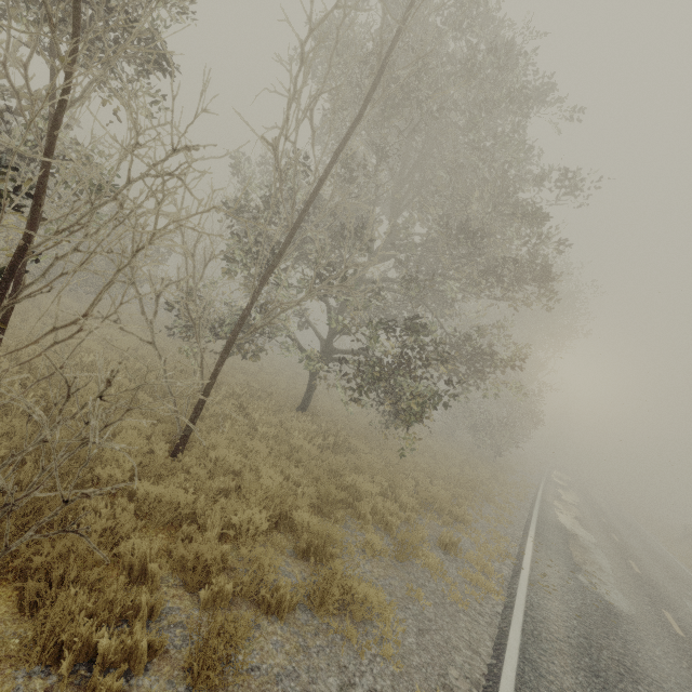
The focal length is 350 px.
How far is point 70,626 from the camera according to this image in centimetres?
309

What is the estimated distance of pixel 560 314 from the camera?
27422mm

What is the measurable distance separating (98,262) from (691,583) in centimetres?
3193

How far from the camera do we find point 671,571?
16.0 meters

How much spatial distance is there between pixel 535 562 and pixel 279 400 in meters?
10.2

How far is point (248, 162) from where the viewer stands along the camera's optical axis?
51.0ft

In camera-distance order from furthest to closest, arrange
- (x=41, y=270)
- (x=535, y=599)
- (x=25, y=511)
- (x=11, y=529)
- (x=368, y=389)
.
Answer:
(x=41, y=270)
(x=368, y=389)
(x=535, y=599)
(x=25, y=511)
(x=11, y=529)

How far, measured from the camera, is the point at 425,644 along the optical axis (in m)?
5.01

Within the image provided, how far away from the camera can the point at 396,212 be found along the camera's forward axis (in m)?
14.5

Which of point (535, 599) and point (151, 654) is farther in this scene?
point (535, 599)

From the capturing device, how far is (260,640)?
156 inches

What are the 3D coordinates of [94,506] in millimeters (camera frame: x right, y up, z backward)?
(-3465, -2213, -4770)

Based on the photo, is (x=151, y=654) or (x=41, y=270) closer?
(x=151, y=654)

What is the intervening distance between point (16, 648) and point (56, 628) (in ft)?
1.56

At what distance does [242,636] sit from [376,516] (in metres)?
4.95

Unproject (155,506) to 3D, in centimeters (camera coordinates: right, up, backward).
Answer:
(-289, -243, -524)

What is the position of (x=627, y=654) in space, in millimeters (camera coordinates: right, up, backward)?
(5485, -6012, -6738)

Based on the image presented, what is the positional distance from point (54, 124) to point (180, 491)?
4741mm

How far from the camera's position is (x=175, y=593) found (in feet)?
13.5

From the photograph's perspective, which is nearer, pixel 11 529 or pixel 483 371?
pixel 11 529

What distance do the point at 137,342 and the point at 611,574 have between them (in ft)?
62.1

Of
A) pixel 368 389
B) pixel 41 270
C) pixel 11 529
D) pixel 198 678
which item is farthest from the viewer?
pixel 41 270
